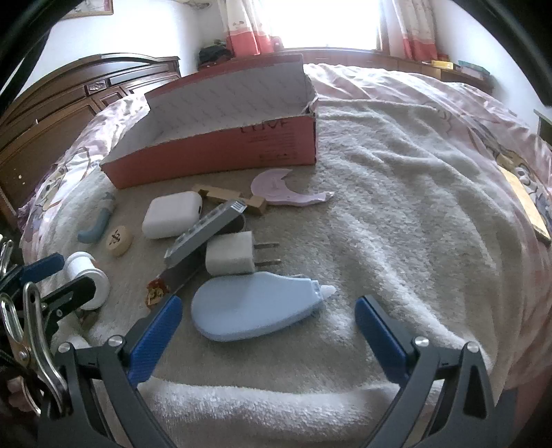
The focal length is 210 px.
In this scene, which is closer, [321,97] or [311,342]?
[311,342]

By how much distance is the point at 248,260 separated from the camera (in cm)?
11.9

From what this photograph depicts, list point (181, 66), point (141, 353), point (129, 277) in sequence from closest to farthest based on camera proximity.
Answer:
point (141, 353)
point (129, 277)
point (181, 66)

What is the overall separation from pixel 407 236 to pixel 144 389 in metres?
0.20

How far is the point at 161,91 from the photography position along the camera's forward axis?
0.26m

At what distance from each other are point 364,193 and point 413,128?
18.8cm

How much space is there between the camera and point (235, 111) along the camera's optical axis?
0.995 ft

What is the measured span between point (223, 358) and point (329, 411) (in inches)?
2.65

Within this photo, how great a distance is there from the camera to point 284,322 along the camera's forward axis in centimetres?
10.6

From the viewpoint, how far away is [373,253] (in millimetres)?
125

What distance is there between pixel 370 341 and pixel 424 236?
0.10 m

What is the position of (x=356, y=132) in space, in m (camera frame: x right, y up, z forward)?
(0.110, 0.126, 0.220)

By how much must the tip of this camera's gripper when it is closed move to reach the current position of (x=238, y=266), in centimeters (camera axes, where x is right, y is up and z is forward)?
(-1.8, 1.9, -0.9)

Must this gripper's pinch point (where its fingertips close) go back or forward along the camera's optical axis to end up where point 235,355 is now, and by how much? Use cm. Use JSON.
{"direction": "back", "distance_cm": 2.2}

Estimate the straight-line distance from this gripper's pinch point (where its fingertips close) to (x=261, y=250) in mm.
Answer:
32

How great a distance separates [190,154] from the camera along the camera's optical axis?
0.19 m

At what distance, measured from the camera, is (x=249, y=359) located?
4.13 inches

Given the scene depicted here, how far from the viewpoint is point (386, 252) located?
12.6 cm

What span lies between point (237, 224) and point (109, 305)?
0.443 ft

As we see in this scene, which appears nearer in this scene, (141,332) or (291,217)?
(141,332)

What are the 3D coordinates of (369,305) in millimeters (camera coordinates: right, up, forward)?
(51, -34, 92)

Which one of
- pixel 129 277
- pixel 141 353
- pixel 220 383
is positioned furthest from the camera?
pixel 129 277

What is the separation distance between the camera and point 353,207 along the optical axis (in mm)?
154

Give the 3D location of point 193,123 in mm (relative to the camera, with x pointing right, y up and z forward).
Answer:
(-130, 200, 321)

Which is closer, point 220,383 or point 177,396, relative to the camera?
point 177,396

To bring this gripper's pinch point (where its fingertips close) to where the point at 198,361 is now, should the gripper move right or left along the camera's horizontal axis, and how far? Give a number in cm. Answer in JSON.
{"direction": "left", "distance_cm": 4.2}

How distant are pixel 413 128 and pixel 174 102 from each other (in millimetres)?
384
